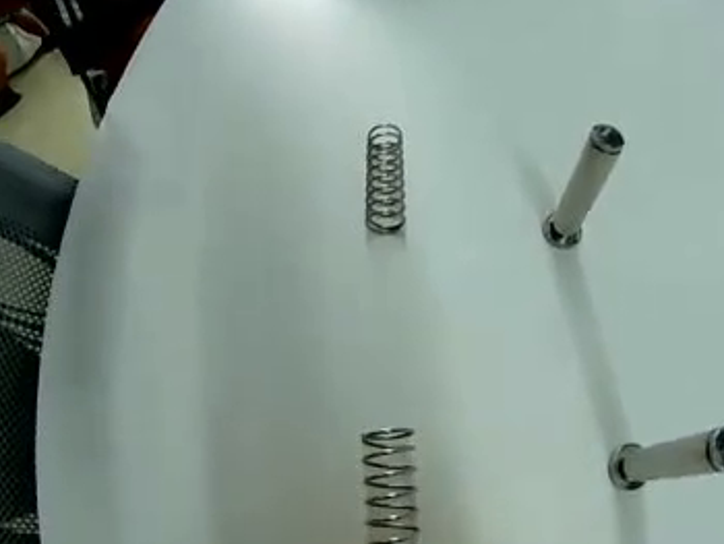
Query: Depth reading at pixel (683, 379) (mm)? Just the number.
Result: 132
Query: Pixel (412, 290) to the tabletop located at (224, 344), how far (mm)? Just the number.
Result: 74
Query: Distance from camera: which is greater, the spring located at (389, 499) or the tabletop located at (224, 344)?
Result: tabletop
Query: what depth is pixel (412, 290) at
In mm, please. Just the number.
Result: 161
